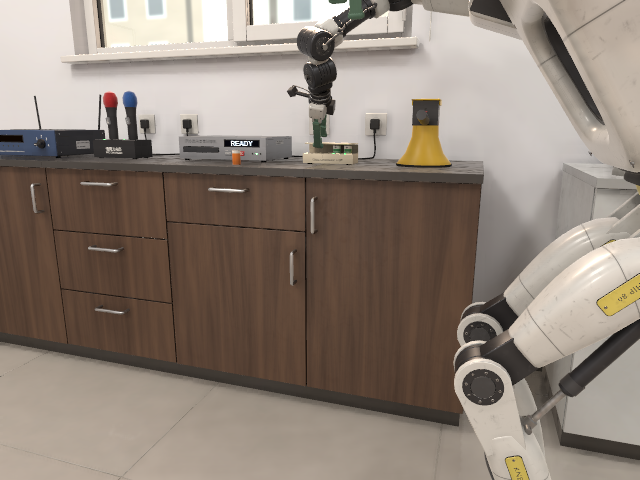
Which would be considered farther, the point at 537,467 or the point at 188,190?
the point at 188,190

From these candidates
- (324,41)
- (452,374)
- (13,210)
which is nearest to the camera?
(324,41)

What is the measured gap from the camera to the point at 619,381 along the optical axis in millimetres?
1275

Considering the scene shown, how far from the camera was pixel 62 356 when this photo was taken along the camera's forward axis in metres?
1.962

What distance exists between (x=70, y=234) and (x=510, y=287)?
152.6 cm

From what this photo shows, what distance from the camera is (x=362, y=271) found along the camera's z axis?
1434 millimetres

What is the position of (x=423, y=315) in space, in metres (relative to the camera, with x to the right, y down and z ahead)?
(0.304, 0.222, 1.405)

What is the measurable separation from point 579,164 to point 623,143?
104.1 centimetres

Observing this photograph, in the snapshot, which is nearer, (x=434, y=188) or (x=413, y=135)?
(x=434, y=188)

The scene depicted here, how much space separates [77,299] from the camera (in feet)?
5.968

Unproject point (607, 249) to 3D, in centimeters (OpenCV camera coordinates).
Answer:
(44.9, 1.5, 74.7)

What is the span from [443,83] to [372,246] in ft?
2.427

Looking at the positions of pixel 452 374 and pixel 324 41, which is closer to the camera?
pixel 324 41

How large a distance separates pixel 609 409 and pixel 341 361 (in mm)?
756

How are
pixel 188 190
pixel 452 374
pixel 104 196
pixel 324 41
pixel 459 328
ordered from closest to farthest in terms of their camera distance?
pixel 459 328 < pixel 324 41 < pixel 452 374 < pixel 188 190 < pixel 104 196

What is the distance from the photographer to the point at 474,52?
168.8cm

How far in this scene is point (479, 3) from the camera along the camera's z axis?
1014mm

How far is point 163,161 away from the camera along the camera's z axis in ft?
5.518

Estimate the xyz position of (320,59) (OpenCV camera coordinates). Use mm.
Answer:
(1, -487, 1289)

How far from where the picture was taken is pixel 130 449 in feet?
4.591

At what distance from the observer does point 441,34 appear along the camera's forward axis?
1709mm

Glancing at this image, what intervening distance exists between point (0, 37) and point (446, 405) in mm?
2587

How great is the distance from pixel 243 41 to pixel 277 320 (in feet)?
3.938
